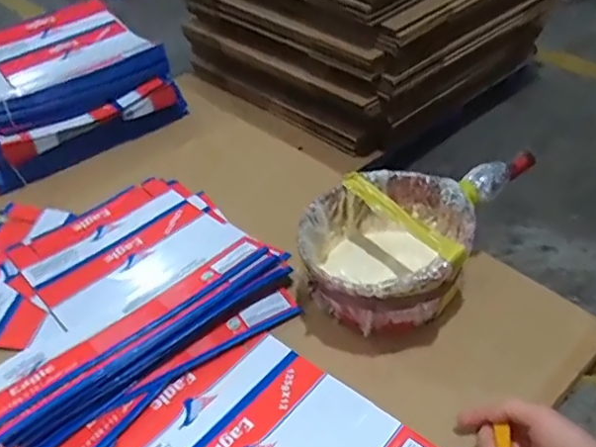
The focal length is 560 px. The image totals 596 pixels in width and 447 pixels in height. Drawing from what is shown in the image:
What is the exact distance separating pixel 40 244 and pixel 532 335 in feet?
2.137

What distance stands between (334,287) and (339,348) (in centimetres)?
9.4

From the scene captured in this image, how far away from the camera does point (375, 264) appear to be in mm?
668

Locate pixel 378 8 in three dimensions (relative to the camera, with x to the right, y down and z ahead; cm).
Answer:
(23.9, -63.2, 169.9)

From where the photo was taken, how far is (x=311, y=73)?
1969 millimetres

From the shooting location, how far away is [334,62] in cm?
187.6

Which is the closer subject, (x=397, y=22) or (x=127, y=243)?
(x=127, y=243)

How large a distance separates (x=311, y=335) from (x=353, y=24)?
134.9 centimetres

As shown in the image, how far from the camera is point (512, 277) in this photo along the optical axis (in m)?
0.652

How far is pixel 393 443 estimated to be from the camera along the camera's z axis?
0.514 m

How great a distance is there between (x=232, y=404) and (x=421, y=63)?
4.800ft

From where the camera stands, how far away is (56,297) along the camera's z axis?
71.2 cm

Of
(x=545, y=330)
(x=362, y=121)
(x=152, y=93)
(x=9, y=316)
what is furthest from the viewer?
(x=362, y=121)

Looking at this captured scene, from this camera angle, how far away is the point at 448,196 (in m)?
0.651

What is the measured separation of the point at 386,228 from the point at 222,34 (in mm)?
1765

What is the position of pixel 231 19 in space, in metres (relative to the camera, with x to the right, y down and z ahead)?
(-0.249, -0.772, 2.202)

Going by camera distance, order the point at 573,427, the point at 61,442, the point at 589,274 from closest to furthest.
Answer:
the point at 573,427 < the point at 61,442 < the point at 589,274

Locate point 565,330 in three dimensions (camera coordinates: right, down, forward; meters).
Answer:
(0.303, 0.121, 0.611)

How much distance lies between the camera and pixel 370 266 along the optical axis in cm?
66.8

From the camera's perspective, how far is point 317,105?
2.020 m

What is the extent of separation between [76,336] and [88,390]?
0.257 feet

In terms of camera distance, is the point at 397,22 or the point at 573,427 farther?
the point at 397,22

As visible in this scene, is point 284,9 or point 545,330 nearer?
point 545,330
